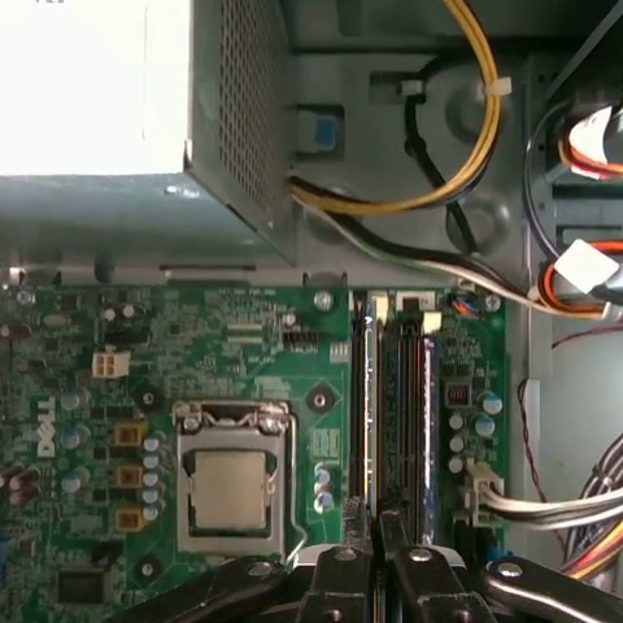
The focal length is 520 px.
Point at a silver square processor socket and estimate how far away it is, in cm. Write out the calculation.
Location: (229, 483)
Edges: (190, 491), (268, 491)
Apparent span = 268 - 190 = 78 px
Real span ~ 3.4 cm
Depth = focal length * real span / apparent span = 520 * 3.4 / 78 = 22.7 cm
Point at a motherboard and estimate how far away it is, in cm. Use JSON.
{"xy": [151, 435], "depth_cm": 22.4}
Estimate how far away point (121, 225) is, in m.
0.131
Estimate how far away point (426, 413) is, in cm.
20.4
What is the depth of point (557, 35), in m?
0.215
